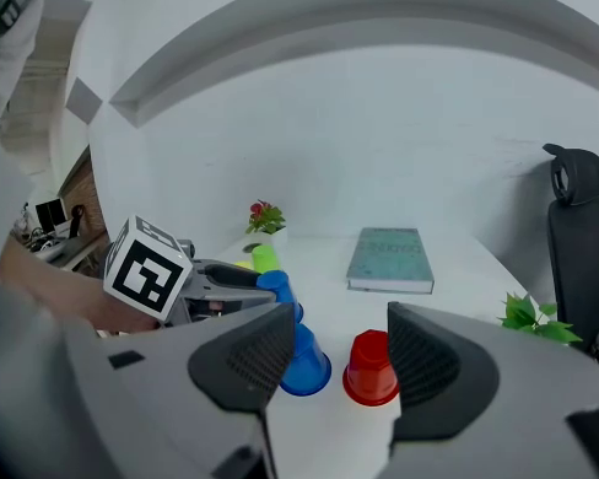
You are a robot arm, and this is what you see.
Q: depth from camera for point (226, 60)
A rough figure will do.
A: Roughly 47 cm from the viewpoint.
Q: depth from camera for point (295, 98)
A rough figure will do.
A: Roughly 46 cm from the viewpoint.
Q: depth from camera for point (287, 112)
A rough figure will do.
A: Roughly 49 cm from the viewpoint.
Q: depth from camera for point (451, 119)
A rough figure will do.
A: Roughly 32 cm from the viewpoint.
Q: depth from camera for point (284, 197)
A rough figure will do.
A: Roughly 61 cm from the viewpoint.
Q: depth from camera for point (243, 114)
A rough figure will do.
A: Roughly 54 cm from the viewpoint.
